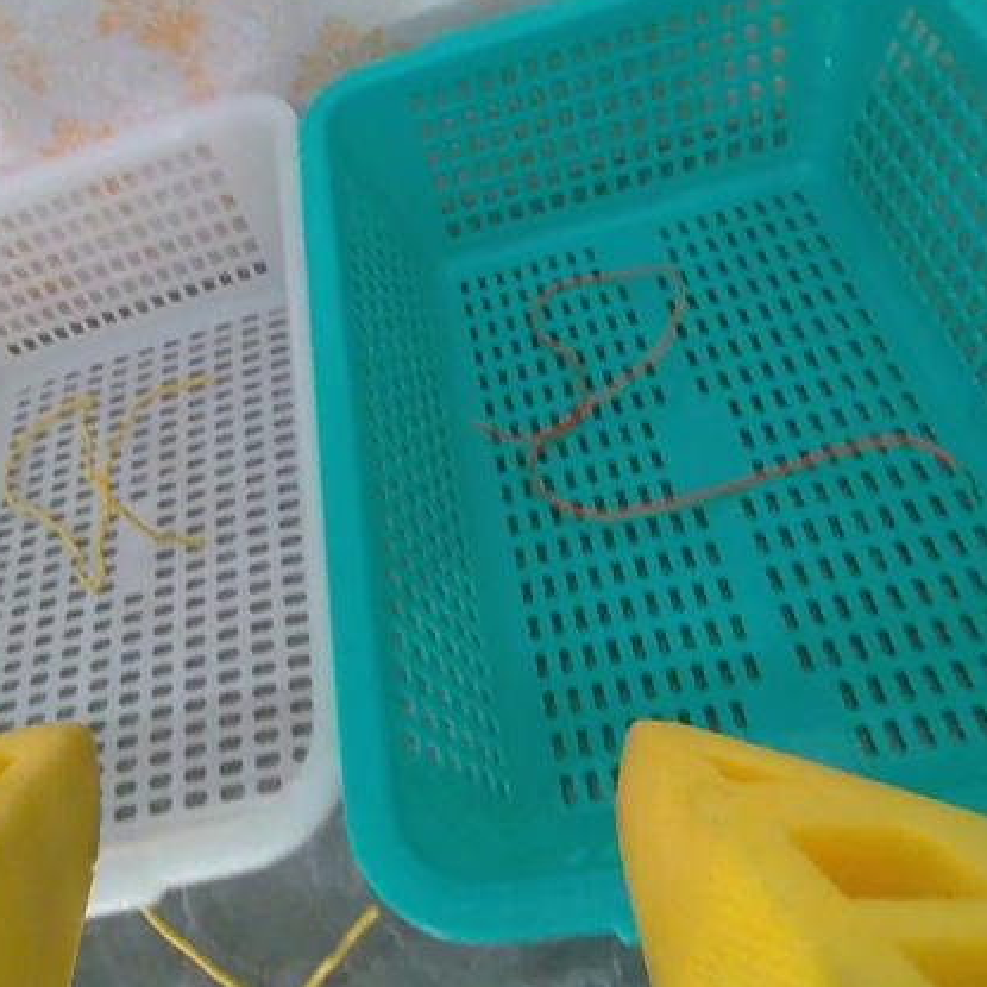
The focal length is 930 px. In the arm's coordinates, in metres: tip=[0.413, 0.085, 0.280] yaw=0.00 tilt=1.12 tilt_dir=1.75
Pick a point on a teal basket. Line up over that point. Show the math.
Teal basket: at (395, 638)
Going straight down, the gripper lands at: (593, 948)
Offset right in the image ≈ -0.048 m
Offset up in the image ≈ 0.087 m
Image right, in the arm's axes = (cos(yaw), sin(yaw)) = (cos(0.00), sin(0.00)) = (1.000, 0.000)
Image up, in the arm's axes = (-sin(yaw), cos(yaw)) = (0.000, 1.000)
Move = offset right * image right + offset up * image up = -0.048 * (1.000, 0.000) + 0.087 * (0.000, 1.000) = (-0.048, 0.087) m
Goal = tip + move = (0.413, 0.085) + (-0.048, 0.087) = (0.365, 0.172) m
Length of the move = sqrt((-0.048)^2 + 0.087^2) = 0.099 m
Lined up to begin with (within 0.02 m)? 0.099 >= 0.02, so no
